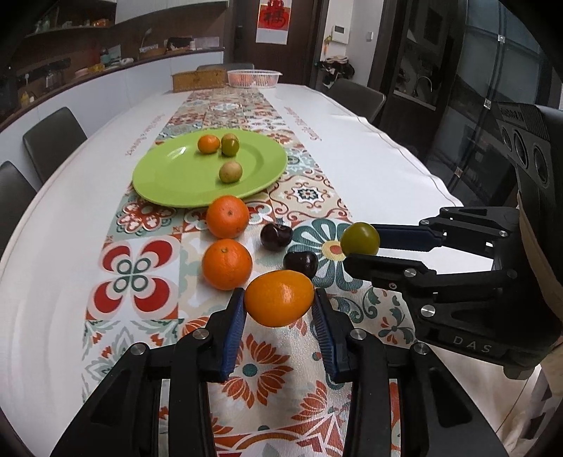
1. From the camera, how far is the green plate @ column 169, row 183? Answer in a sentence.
The green plate @ column 169, row 183 has a depth from the camera of 9.7 inches.
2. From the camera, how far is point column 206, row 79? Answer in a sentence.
Point column 206, row 79 has a depth from the camera of 29.2 inches.
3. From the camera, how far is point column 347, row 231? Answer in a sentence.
Point column 347, row 231 has a depth from the camera of 5.7 inches.
